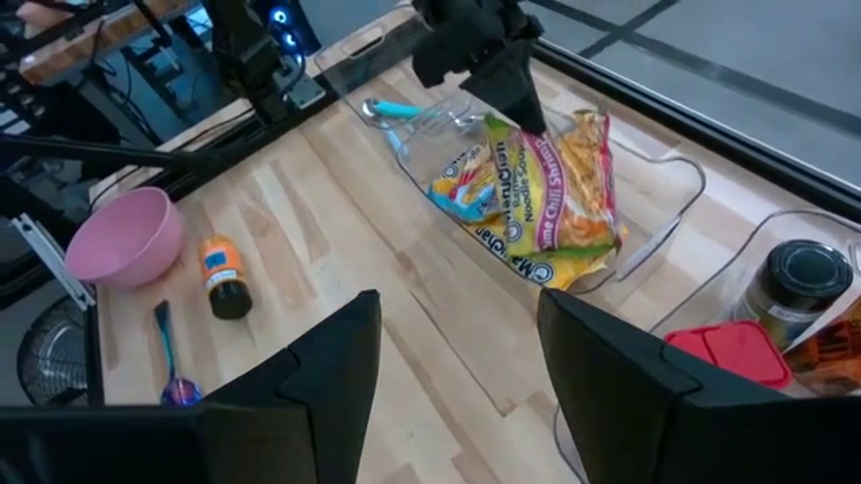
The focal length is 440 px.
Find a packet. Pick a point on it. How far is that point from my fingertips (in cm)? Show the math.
Where the fingertips would meet: at (471, 313), depth ≈ 10.9 cm
Packet: at (557, 199), depth ≈ 38.9 cm
Ahead = object depth - fingertip depth = 38.9 - 10.9 = 28.0 cm
Right of the fingertips ≈ 10.4 cm
Down from the fingertips ≈ -5.4 cm
Straight-line distance = sqrt(ahead^2 + right^2 + down^2) = sqrt(28.0^2 + 10.4^2 + (-5.4)^2) = 30.4 cm
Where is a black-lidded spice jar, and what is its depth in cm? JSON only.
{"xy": [802, 277], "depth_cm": 28.0}
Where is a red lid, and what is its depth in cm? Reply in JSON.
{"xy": [733, 344], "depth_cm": 28.9}
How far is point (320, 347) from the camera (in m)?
0.075
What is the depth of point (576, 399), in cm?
9.5
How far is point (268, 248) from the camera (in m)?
0.580
